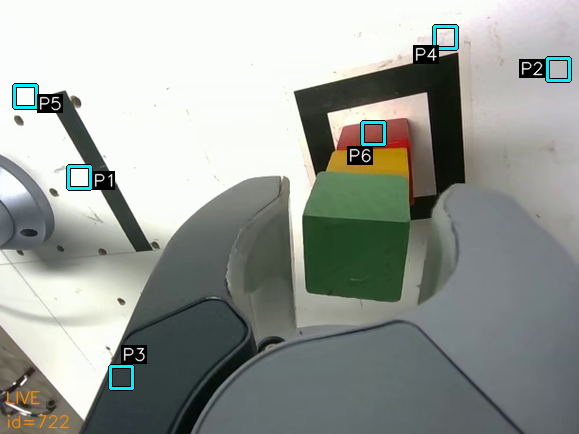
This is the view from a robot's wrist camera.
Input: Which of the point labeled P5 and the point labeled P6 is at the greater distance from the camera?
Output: The point labeled P5
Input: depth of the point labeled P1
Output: 31.6 centimeters
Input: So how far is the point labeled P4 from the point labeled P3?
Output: 22.2 centimeters
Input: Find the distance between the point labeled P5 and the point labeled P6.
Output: 26.9 centimeters
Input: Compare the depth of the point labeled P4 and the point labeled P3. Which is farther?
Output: The point labeled P4
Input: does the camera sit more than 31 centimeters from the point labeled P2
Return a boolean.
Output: False
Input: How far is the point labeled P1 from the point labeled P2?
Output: 35.2 centimeters
